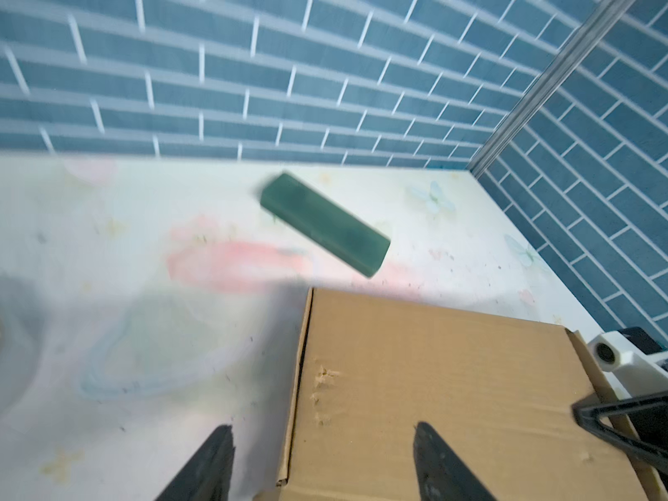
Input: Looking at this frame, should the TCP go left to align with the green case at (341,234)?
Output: No
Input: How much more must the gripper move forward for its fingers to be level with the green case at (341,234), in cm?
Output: Approximately 32.9 centimetres
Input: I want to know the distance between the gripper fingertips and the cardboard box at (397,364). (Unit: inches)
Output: Approximately 7.0 inches
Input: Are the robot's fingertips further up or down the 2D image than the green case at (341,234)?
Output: Down
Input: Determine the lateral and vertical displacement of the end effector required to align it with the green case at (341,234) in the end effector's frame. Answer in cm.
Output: Right by 3.5 centimetres / down by 4.9 centimetres
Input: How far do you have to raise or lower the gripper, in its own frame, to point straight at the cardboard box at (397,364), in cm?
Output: Down by 9.5 centimetres
